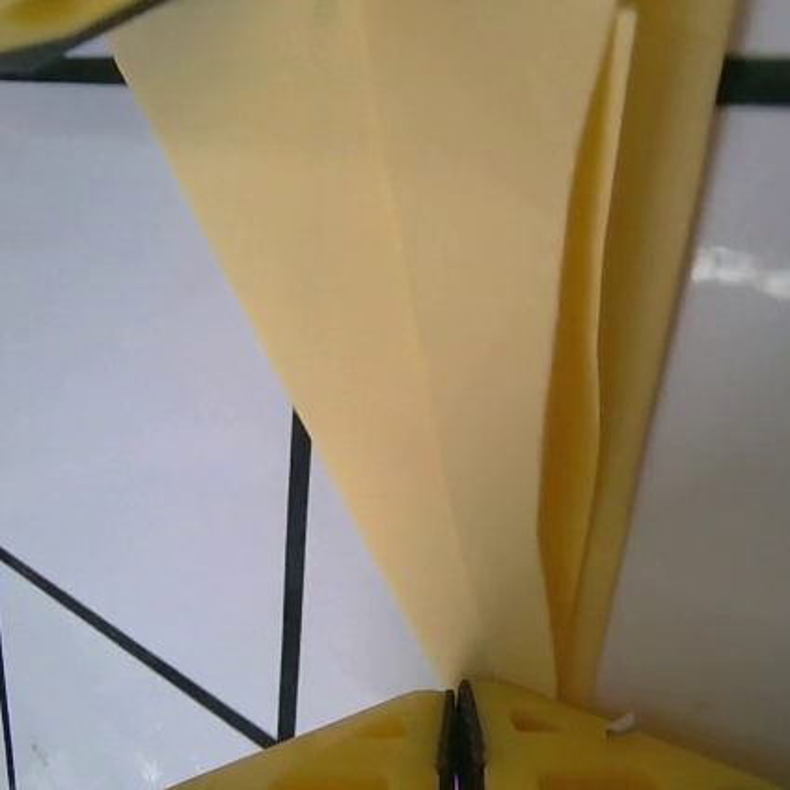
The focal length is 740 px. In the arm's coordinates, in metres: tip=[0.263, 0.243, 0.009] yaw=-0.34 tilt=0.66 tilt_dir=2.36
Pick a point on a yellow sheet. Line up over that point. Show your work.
Yellow sheet: at (392, 163)
Spot straight below the gripper: (471, 719)
Offset right in the picture ≈ -0.008 m
Offset up in the picture ≈ 0.068 m
Picture right, in the arm's axes = (cos(yaw), sin(yaw)) = (cos(-0.34), sin(-0.34)) = (0.943, -0.333)
Picture up, in the arm's axes = (-sin(yaw), cos(yaw)) = (0.333, 0.943)
Move = offset right × picture right + offset up × picture up = -0.008 × (0.943, -0.333) + 0.068 × (0.333, 0.943) = (0.015, 0.067) m
New position = tip + move = (0.263, 0.243) + (0.015, 0.067) = (0.278, 0.310) m
Distance to move = √(0.015² + 0.067²) = 0.069 m
Lined up already (within 0.02 m)? 0.069 ≥ 0.02, so no
